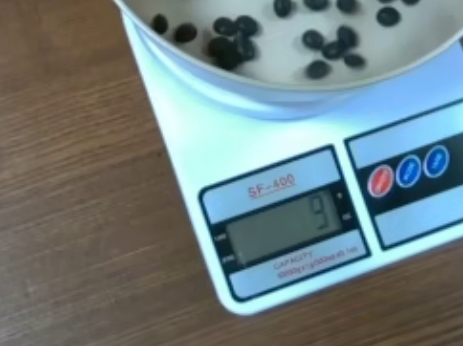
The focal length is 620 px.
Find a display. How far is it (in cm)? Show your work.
Pixel: (295, 222)
Edges: (232, 246), (336, 207)
Apparent size = √((336 − 232)² + (246 − 207)²) = 111 px
Real size ≈ 5.2 cm
Depth = focal length × real size ÷ apparent size = 620 × 5.2 ÷ 111 = 29.0 cm
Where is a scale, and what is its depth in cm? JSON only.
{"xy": [333, 192], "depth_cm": 29.1}
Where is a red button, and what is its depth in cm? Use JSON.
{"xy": [381, 176], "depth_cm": 29.3}
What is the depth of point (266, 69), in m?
0.279
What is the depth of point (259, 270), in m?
0.286
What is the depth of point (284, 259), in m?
0.288
